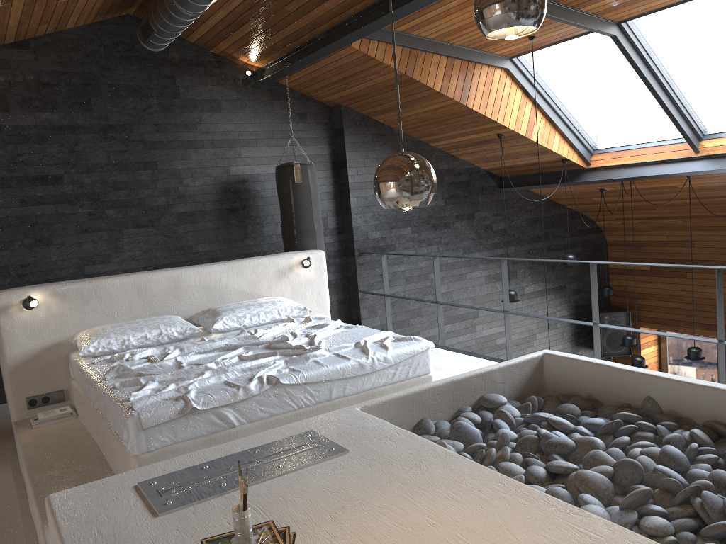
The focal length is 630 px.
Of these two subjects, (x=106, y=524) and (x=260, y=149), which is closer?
(x=106, y=524)

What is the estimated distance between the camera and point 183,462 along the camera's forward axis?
241cm

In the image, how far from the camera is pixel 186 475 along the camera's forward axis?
7.45 feet

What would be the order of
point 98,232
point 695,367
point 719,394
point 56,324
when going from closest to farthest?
point 719,394, point 56,324, point 98,232, point 695,367

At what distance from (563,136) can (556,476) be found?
5.47 m

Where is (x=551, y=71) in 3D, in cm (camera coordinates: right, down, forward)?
(200, -211, 668)

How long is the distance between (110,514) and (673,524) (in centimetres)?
181

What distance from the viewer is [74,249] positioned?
5878 mm

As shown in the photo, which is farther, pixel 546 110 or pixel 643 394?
pixel 546 110

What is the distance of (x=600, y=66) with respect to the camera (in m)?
6.26

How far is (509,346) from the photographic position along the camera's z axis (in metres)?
5.58

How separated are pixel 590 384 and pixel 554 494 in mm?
1171

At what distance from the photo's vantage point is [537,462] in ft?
8.18

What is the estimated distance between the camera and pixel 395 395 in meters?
3.00

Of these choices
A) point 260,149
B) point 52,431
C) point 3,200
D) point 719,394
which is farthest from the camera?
point 260,149

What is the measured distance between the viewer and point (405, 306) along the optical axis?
7810 millimetres

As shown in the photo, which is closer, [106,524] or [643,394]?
[106,524]

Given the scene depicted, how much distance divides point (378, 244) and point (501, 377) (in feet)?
14.2

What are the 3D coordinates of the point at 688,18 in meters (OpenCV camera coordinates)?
(2.74, -2.12, 5.28)

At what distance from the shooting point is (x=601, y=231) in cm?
979

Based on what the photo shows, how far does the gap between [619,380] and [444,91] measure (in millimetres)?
3914

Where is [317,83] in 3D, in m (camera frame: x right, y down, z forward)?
(-0.49, -2.01, 6.75)

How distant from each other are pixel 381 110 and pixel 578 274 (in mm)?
4336
